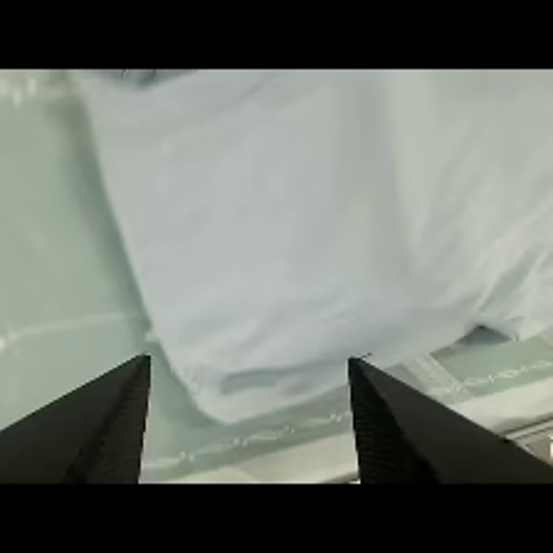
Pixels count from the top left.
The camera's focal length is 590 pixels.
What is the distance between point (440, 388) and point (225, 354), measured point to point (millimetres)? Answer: 191 mm
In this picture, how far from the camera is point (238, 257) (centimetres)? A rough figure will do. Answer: 30 cm
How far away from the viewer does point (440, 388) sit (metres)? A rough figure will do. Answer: 0.44 m
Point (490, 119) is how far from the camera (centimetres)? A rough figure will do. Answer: 33 cm
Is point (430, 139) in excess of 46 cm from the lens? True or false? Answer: false
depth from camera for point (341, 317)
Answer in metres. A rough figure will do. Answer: 0.35 m
